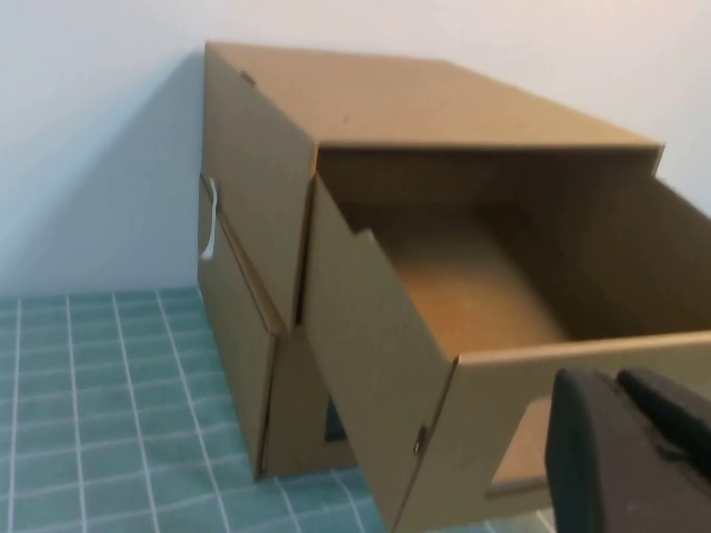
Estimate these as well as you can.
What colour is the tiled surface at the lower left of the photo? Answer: Blue-green (teal)
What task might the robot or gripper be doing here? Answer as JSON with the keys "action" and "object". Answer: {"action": "opening or closing", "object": "drawer"}
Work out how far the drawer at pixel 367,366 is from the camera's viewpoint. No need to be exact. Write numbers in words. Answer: Thirty-five centimetres
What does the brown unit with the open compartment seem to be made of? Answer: Cardboard or thin board
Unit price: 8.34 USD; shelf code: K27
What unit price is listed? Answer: 8.34 USD
